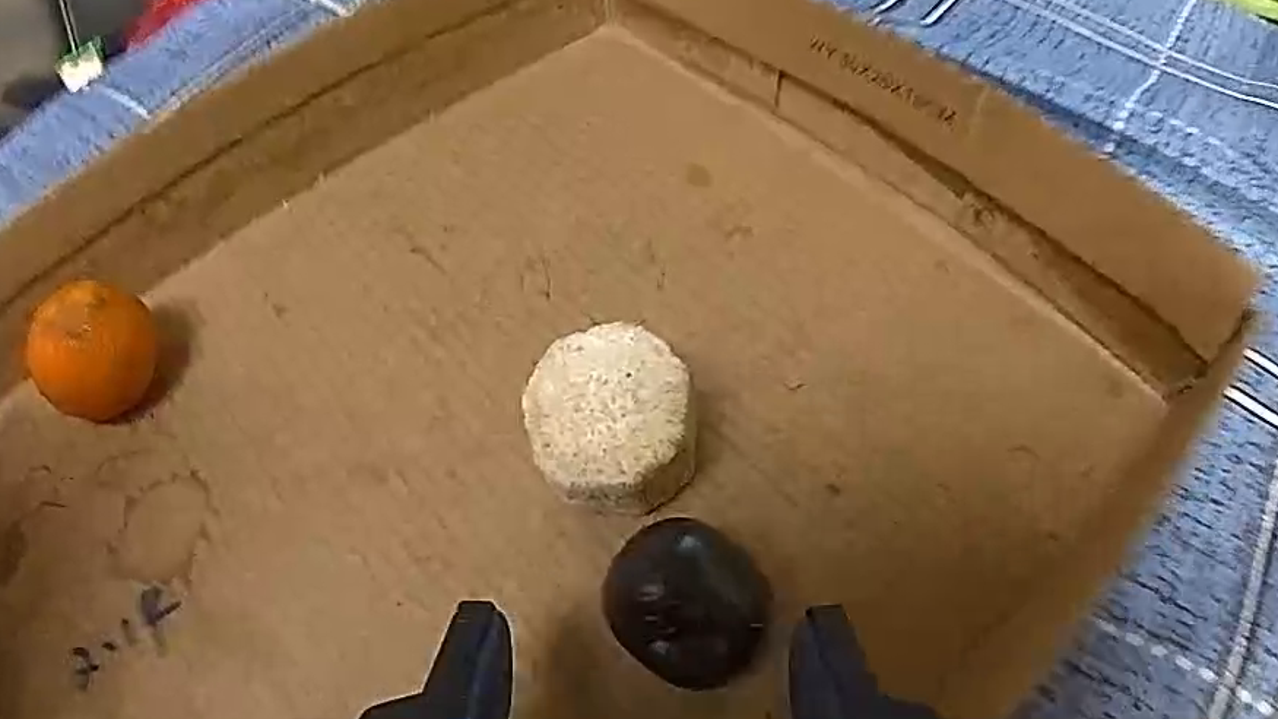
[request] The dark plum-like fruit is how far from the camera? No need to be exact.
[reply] The dark plum-like fruit sits about 13 cm away.
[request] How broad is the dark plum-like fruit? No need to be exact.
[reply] 3 cm, roughly.
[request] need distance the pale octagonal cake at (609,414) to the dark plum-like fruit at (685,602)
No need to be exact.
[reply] They're about 3 cm apart.
